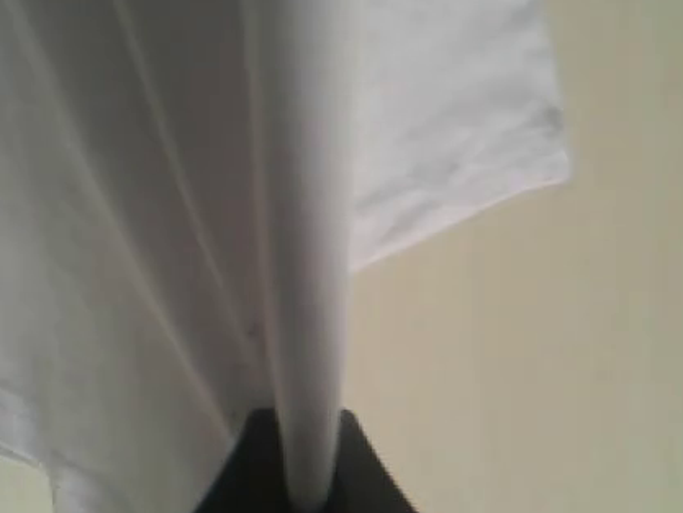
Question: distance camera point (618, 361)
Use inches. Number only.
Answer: 13.4

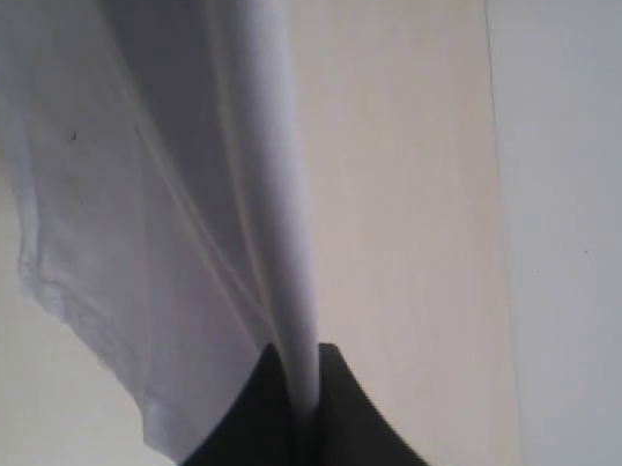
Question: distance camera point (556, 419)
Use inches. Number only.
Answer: 21.2

